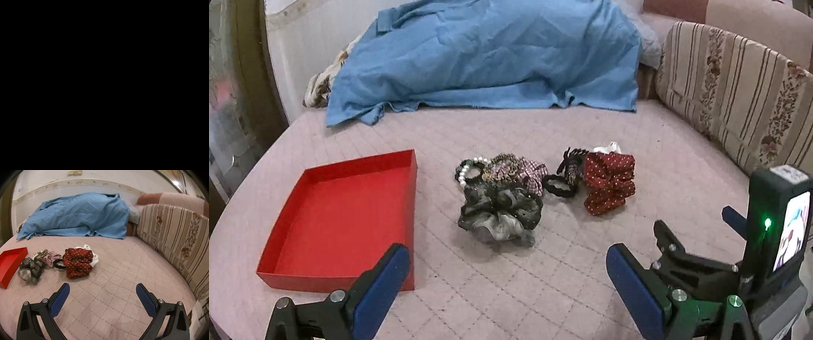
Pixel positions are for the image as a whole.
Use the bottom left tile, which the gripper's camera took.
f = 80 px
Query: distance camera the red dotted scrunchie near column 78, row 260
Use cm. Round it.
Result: 20 centimeters
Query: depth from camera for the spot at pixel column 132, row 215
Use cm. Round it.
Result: 57 centimeters
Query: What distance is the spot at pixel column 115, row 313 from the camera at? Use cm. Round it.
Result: 14 centimeters
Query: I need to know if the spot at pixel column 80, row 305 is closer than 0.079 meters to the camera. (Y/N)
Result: N
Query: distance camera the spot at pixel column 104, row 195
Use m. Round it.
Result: 0.61 meters
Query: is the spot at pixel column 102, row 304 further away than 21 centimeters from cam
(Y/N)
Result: N
